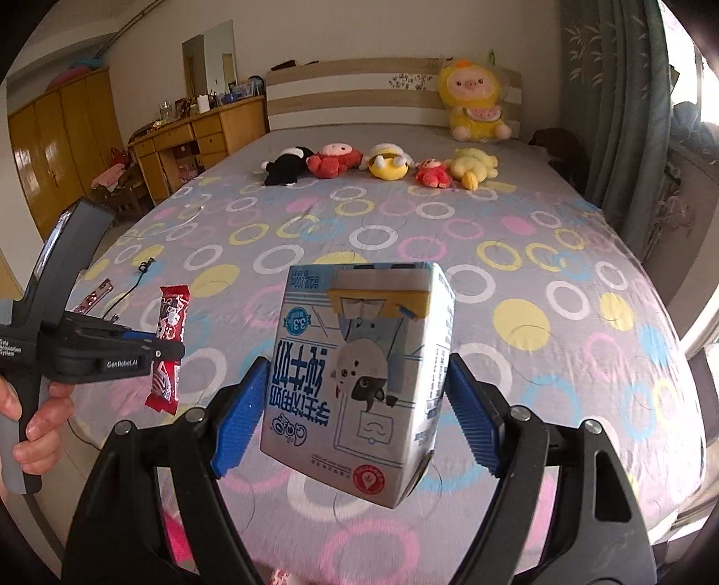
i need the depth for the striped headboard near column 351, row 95 150.3 centimetres
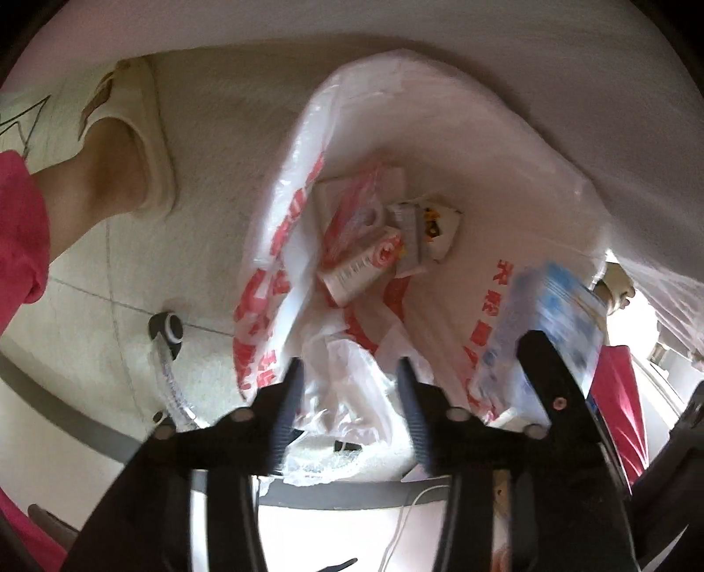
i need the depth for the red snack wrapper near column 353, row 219 26.2 centimetres
